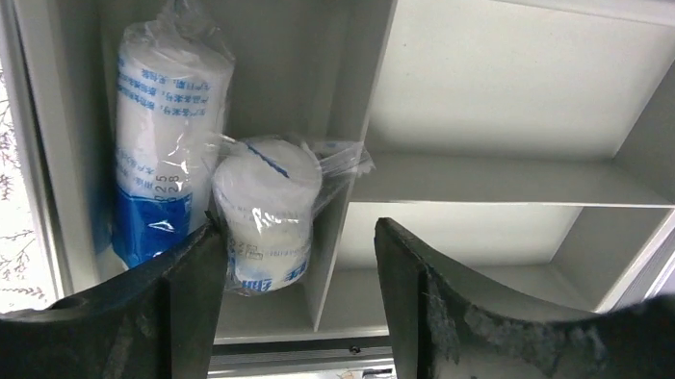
Input: How much distance separates the camera from the blue label at (150, 220)? Use a full sentence.
Output: The depth of the blue label at (150, 220) is 0.128 metres.
Input: In this wrist-cam shot, is the blue label at (150, 220) right of the fingers?
Output: No.
